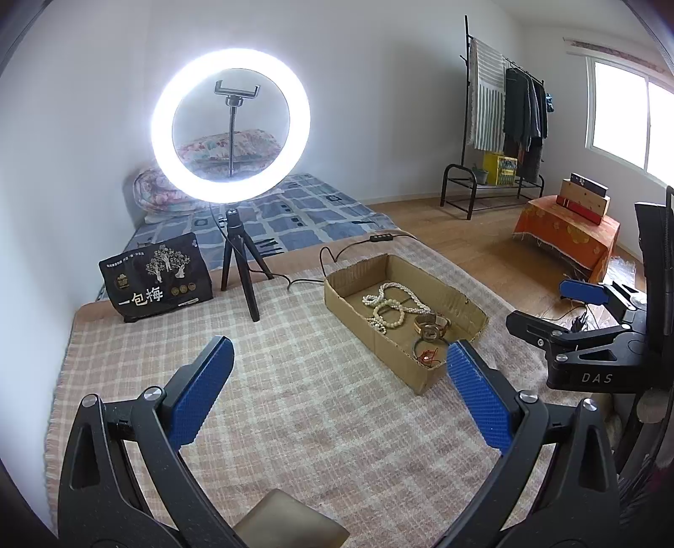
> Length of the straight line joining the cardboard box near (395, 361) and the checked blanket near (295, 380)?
Best guess: 14.9 centimetres.
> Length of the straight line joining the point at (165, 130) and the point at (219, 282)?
Best guess: 36.8 centimetres.
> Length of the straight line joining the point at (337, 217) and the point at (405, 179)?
Best guess: 136.4 centimetres.
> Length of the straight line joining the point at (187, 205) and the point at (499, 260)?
Best guess: 165.4 centimetres.
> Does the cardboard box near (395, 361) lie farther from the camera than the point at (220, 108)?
No
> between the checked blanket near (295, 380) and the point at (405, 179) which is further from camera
The point at (405, 179) is more distant.
